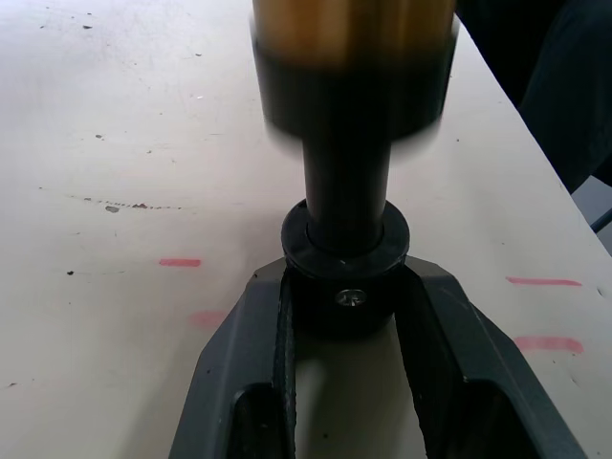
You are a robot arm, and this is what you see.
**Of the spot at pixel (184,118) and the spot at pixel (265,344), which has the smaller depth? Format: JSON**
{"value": "spot at pixel (265,344)"}

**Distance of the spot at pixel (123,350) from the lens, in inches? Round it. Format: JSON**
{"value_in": 4}

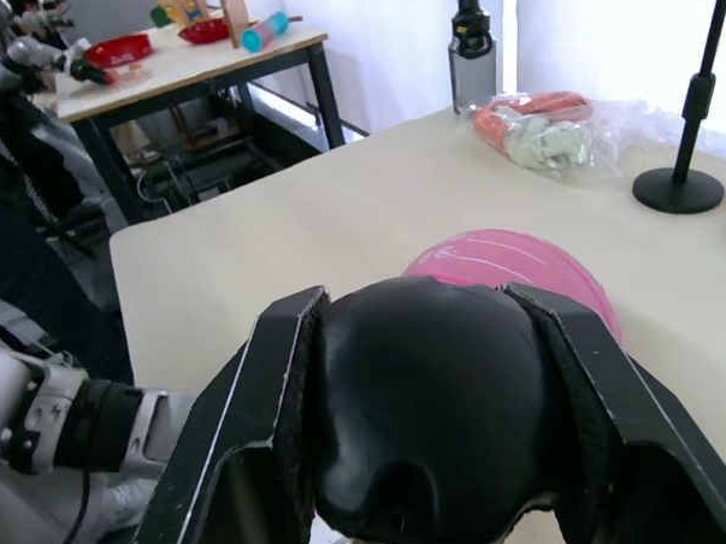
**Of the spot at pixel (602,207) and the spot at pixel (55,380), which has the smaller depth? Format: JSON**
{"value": "spot at pixel (55,380)"}

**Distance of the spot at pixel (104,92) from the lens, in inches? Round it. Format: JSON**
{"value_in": 56}

